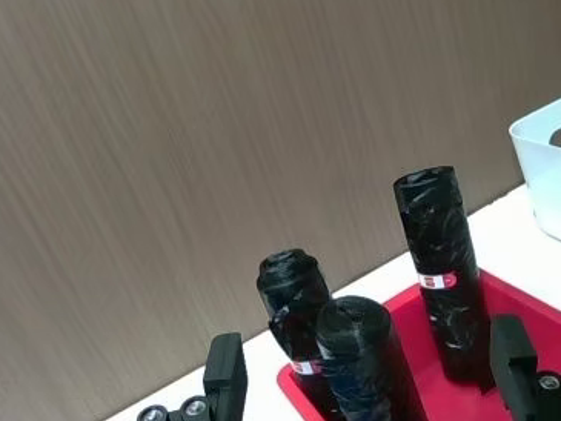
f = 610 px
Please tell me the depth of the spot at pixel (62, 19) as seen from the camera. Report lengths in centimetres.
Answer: 48.5
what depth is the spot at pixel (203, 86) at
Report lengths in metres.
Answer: 0.539
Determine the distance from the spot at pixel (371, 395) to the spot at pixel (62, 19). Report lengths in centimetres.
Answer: 37.2
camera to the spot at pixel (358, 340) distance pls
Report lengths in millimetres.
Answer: 297
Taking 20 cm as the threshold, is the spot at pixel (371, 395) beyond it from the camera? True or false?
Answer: True.
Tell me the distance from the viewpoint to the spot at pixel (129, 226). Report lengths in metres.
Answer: 0.552
